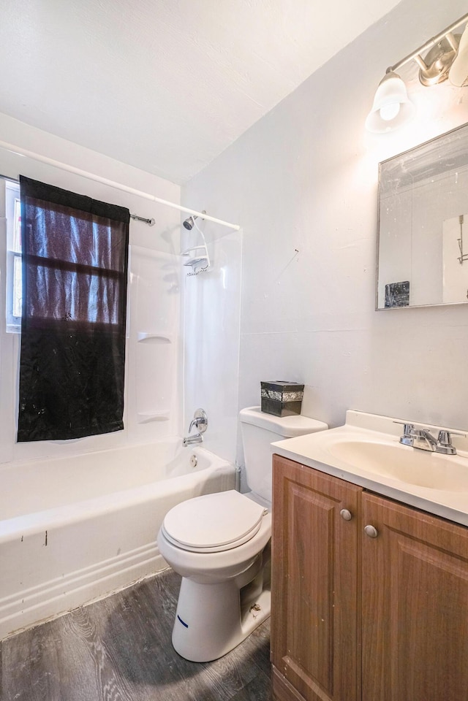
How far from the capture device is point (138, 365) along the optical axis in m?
2.24

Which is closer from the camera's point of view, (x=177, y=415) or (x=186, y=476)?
(x=186, y=476)

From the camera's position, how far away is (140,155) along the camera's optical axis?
2.11m

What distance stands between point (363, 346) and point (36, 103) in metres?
2.11

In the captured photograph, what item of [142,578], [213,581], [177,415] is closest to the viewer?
[213,581]

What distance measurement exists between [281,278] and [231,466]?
1.13 m

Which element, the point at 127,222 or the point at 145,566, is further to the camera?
the point at 127,222

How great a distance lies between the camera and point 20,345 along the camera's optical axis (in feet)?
5.70

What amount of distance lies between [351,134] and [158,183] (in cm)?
159

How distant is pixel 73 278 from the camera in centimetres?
189

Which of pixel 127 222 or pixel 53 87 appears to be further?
pixel 127 222

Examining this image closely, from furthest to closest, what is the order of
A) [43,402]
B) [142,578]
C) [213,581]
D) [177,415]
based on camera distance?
[177,415]
[43,402]
[142,578]
[213,581]

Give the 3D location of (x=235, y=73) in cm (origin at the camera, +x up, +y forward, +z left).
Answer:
(131, 145, -1)

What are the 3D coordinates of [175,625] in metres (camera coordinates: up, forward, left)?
(-1.08, 1.20, 0.23)

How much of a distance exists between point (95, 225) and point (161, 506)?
1.73 m

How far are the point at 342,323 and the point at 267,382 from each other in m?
0.43

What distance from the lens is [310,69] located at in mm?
1432

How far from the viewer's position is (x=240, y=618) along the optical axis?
48.4 inches

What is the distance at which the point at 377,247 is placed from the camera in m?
1.19

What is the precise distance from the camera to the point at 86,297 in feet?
6.37

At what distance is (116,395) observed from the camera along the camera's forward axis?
2.08 metres

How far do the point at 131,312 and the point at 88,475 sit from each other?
1.12 m

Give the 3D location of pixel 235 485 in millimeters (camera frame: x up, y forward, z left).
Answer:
(-810, 1841, -7)
